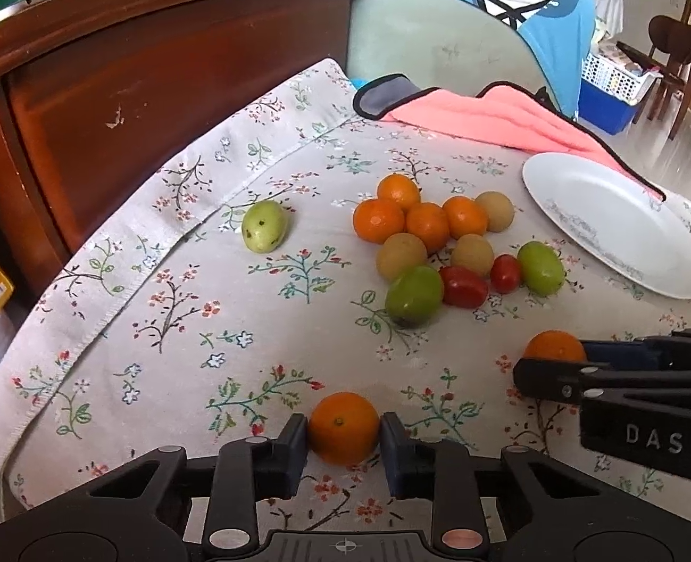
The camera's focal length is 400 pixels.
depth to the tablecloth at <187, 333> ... 19.8 cm
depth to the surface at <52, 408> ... 15.7 cm
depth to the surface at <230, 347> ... 19.3 cm
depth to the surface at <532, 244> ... 23.0 cm
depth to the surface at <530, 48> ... 39.4 cm
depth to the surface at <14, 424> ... 14.3 cm
